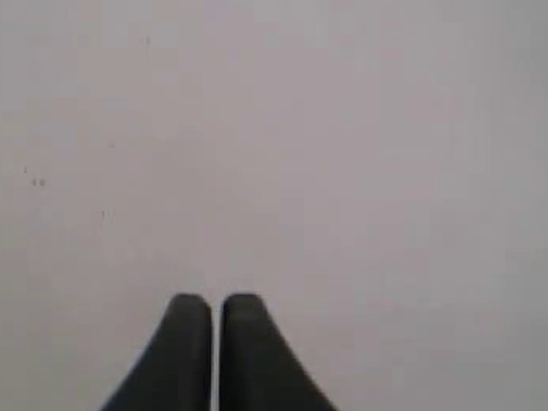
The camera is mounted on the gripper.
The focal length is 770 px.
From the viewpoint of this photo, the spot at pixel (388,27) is 22.9 inches away.
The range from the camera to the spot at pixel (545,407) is 25.4 inches.
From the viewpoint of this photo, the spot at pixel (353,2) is 22.9 inches away.
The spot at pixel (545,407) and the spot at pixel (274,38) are 14.2 inches apart.
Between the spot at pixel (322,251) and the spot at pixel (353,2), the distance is 8.2 inches.
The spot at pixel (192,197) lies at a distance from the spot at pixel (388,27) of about 9.0 inches.
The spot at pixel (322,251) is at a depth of 26.0 inches.
